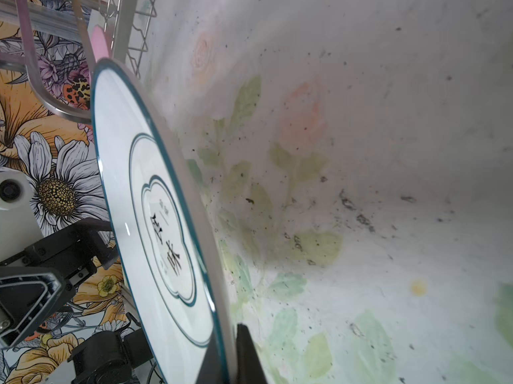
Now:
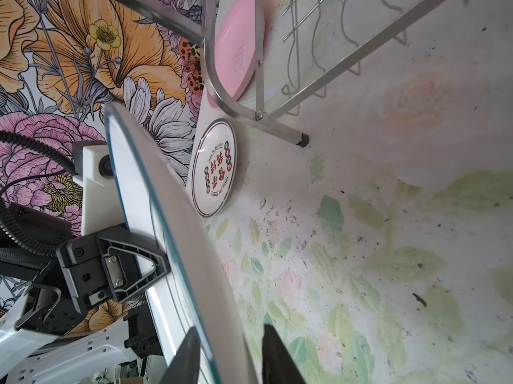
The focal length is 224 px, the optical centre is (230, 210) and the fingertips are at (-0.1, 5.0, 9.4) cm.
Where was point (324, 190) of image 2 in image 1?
[185, 155]
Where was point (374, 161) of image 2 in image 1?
[199, 115]
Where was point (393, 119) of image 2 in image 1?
[197, 77]
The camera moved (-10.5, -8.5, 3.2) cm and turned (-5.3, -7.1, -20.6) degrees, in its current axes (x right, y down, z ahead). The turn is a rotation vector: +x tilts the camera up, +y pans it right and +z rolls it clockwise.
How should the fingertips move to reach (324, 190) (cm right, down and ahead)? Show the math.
Match in image 1: (185, 155)
Lens distortion: small
Without the rotation = (185, 155) rotated by (5.3, 7.1, 20.6) degrees = (238, 126)
Disparity in x = 238 - 324 = -86 px
Pixels from centre = 238 - 230 = 8 px
Depth = (focal length × move right - pixels from centre × move ahead) / disparity = (224 × (-10.5) - 8 × 3.2) / (-86) = (-2352 - 25.6) / (-86) = -2377.6 / (-86) = 27.6 cm
Right of the camera ≈ 11.7 cm
Down from the camera ≈ -2.2 cm
Offset = (right, down, depth) - fingertips = (11.7, -2.2, 27.6) - (-0.1, 5.0, 9.4) = (11.8, -7.2, 18.2) cm
Between the fingers? no
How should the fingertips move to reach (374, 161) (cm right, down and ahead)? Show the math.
Match in image 1: (199, 115)
Lens distortion: small
Without the rotation = (199, 115) rotated by (5.3, 7.1, 20.6) degrees = (266, 90)
Disparity in x = 266 - 374 = -108 px
Pixels from centre = 266 - 230 = 36 px
Depth = (focal length × move right - pixels from centre × move ahead) / disparity = (224 × (-10.5) - 36 × 3.2) / (-108) = (-2352 - 115.2) / (-108) = -2467.2 / (-108) = 22.8 cm
Right of the camera ≈ 14.7 cm
Down from the camera ≈ -4.6 cm
Offset = (right, down, depth) - fingertips = (14.7, -4.6, 22.8) - (-0.1, 5.0, 9.4) = (14.8, -9.6, 13.4) cm
Between the fingers? no
